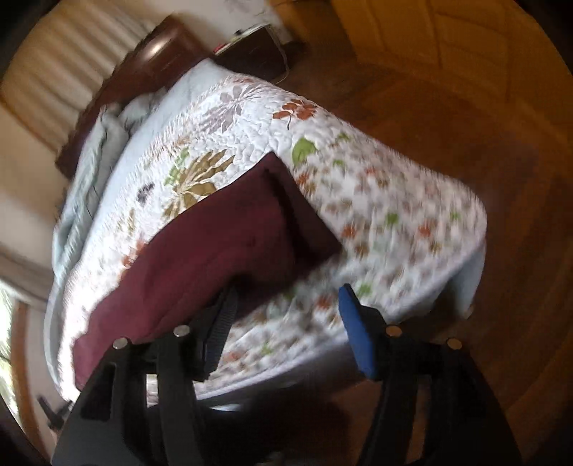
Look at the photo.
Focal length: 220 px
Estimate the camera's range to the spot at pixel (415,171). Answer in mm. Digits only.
170

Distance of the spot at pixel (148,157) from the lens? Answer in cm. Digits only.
53.1

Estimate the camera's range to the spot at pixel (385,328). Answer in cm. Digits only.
7.7

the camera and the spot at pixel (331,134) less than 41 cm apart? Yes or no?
yes

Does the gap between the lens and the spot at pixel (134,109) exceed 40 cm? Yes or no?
yes

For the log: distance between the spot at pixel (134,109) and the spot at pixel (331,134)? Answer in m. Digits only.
1.605

